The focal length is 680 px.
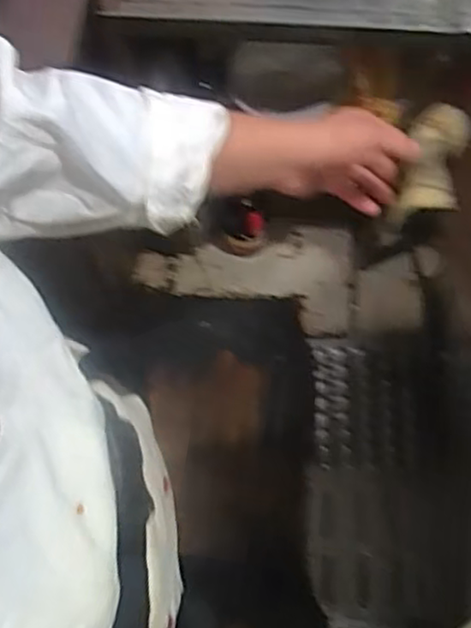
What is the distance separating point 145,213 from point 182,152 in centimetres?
5.2

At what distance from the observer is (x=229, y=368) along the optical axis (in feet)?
4.925

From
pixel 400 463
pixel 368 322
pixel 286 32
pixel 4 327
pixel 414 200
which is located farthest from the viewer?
pixel 368 322

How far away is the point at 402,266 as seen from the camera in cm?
154.8

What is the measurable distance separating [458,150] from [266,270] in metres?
0.990

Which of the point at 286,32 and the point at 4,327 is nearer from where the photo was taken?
the point at 4,327

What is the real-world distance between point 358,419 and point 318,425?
8.4 cm

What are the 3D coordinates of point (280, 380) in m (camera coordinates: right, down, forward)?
(0.098, 0.143, 1.493)

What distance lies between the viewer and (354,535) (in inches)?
52.54

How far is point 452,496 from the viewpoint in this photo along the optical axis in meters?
1.331

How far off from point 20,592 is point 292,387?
46.90 inches

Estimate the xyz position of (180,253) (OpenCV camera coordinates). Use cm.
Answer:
(-12.9, -14.4, 160.4)

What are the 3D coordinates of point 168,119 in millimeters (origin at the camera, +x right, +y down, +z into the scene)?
(-49, -141, 490)

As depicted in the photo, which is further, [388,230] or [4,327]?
[388,230]

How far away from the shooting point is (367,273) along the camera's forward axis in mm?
1580

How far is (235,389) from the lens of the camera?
148.3 centimetres

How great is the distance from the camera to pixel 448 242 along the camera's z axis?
4.932 feet

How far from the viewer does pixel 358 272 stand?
1588mm

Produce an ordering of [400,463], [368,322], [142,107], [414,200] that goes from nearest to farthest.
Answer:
[142,107], [414,200], [400,463], [368,322]

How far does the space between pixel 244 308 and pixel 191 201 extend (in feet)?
3.499

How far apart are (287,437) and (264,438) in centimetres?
4.8

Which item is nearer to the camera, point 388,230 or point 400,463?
point 400,463

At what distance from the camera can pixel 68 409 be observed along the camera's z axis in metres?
0.368
